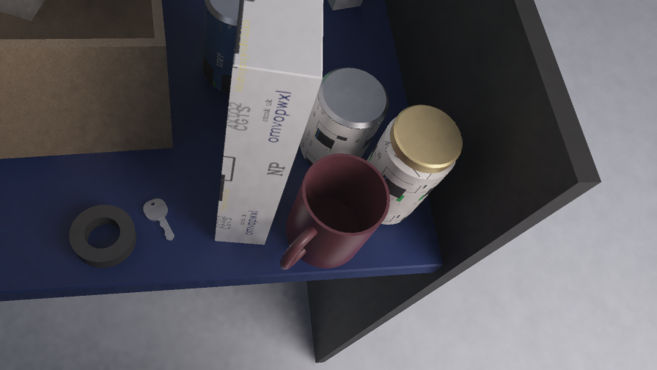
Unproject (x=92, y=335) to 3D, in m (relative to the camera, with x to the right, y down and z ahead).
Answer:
(-0.506, 0.324, 1.149)

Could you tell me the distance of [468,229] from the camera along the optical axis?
54.4 centimetres

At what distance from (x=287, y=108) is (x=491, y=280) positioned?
3.988 ft

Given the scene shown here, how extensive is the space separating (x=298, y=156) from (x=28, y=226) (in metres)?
0.285

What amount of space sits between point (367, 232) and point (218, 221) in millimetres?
141

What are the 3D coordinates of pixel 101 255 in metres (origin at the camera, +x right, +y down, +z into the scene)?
(-0.213, 0.066, 0.503)

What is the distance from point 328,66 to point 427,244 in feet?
0.849

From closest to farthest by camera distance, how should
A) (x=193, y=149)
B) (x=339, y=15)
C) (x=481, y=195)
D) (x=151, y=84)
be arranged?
(x=151, y=84), (x=481, y=195), (x=193, y=149), (x=339, y=15)

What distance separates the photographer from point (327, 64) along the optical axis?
2.251 ft

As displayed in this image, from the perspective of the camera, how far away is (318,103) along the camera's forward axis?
0.531 m

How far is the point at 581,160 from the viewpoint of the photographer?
0.399m

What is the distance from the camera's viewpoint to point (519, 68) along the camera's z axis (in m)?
0.455

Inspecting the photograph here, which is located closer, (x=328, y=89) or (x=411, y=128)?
(x=411, y=128)

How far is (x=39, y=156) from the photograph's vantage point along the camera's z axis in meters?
0.549

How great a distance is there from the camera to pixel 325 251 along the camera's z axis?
521mm

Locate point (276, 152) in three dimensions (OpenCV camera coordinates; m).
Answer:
(-0.037, -0.024, 0.386)

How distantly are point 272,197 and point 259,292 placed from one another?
2.814ft

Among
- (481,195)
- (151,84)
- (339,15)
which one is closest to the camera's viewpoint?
(151,84)

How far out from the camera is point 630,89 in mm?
1864

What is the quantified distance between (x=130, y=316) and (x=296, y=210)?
82.5cm

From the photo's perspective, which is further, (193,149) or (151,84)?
(193,149)

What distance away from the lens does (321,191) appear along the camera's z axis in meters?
0.584

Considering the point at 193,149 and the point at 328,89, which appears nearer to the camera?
the point at 328,89
